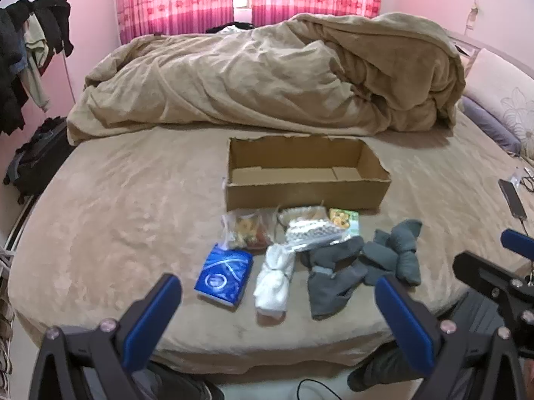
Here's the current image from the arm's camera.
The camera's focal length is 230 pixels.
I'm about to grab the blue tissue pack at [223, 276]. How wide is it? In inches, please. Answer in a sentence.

The breadth of the blue tissue pack at [223, 276] is about 2.4 in.

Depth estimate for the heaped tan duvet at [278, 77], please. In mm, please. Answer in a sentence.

From the viewpoint of this photo, the heaped tan duvet at [278, 77] is 483 mm away.

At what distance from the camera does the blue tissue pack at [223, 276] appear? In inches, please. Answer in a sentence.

The blue tissue pack at [223, 276] sits 10.9 in from the camera.

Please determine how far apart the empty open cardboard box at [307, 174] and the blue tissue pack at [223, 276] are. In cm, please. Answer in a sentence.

The blue tissue pack at [223, 276] lies at a distance from the empty open cardboard box at [307, 174] of about 24.8 cm.

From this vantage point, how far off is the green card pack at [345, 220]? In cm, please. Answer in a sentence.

Looking through the camera, the green card pack at [345, 220] is about 33.3 cm away.

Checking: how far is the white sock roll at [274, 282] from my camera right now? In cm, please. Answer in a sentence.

The white sock roll at [274, 282] is at a depth of 26.1 cm.

